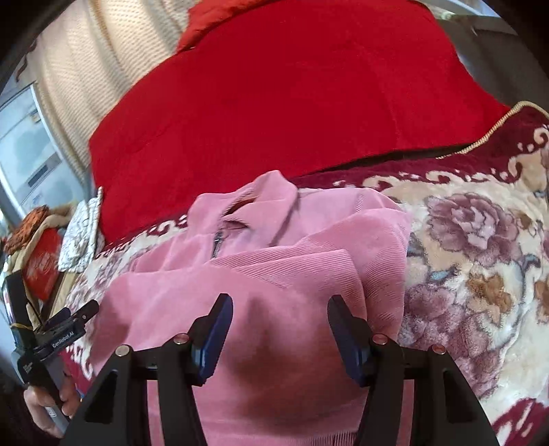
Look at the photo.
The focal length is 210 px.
The Euclidean distance from the surface at column 213, row 323 to the surface at column 155, row 80 measures 0.750 m.
The range from the camera to the surface at column 441, row 305 is 0.128 m.
Measured from the camera, the surface at column 163, row 219 is 0.457 m away.
The 3D distance between the surface at column 163, row 219 and the surface at column 441, row 262 comes to 0.532 m.
The distance between the camera and the surface at column 441, row 262 comes out to 0.153 m.
The surface at column 209, row 89 lies at roughly 0.405 m from the camera.
From the lens, the surface at column 312, row 217 is about 0.232 m away.
Between the surface at column 155, row 80 and the surface at column 213, row 323, the one that lies farther from the camera is the surface at column 155, row 80.
